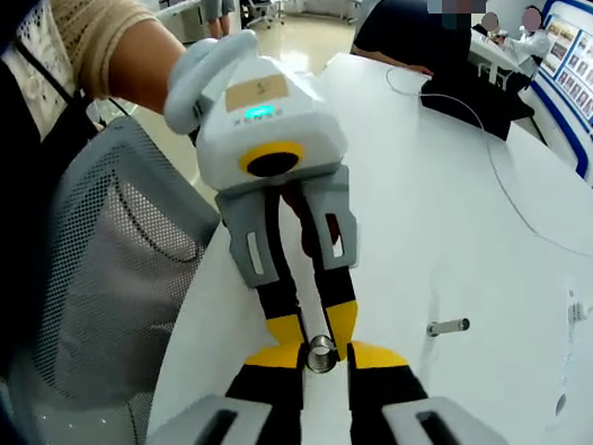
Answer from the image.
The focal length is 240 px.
### does the point at (479, 393) sit closer to the lens than the point at (161, 125) does
yes

### Checking: how far is the point at (322, 144) from the point at (479, 393)?
301 mm

### Depth of the point at (382, 95) from the viewer?
389 mm

### How far is the point at (210, 236) to the point at (382, 95)?
390 mm

### What depth would a depth sensor at the camera report for the point at (210, 236)?
264 mm

